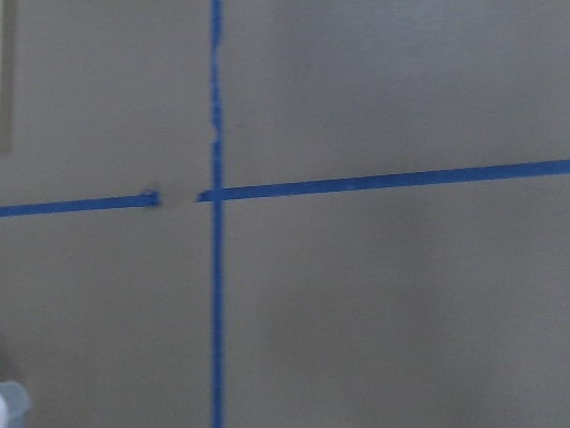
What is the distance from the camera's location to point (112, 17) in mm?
467

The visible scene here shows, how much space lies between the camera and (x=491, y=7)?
386mm

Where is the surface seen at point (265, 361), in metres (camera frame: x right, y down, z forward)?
(-0.016, 0.120, 0.410)

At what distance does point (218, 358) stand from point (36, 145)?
26.8cm

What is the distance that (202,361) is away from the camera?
1.386ft

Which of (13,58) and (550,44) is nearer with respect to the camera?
(550,44)

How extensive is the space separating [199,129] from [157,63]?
0.247 feet

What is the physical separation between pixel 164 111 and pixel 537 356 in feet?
1.172

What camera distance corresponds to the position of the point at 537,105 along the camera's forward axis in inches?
14.74

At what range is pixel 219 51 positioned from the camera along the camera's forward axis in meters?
0.438

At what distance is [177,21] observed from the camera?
1.478 feet

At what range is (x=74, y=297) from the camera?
1.497 feet

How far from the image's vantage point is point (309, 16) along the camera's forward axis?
421 mm

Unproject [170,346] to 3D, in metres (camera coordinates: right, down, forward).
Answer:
(-0.099, 0.114, 0.430)

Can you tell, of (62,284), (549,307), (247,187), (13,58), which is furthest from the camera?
(13,58)

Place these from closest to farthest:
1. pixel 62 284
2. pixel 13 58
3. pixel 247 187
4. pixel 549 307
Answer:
pixel 549 307 → pixel 247 187 → pixel 62 284 → pixel 13 58

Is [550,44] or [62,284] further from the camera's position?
[62,284]

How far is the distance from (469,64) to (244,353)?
0.289 meters

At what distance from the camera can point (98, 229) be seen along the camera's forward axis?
455 mm

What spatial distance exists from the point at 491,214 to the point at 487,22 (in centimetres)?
14.6

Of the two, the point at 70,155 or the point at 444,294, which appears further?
the point at 70,155

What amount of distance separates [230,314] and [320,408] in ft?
0.341

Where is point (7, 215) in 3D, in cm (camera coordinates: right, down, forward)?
(-26.9, 0.1, 48.0)
